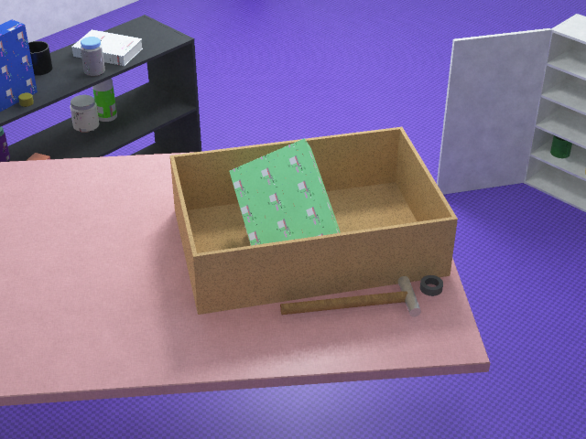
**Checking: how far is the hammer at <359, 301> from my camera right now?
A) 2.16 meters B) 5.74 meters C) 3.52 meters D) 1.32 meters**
A)

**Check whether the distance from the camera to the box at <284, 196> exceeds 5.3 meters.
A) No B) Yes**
A)

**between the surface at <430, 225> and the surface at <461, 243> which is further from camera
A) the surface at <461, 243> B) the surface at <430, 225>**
A)

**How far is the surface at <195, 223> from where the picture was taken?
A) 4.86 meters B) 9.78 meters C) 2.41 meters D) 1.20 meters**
C)

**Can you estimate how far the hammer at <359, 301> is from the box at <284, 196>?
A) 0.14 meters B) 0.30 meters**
B)

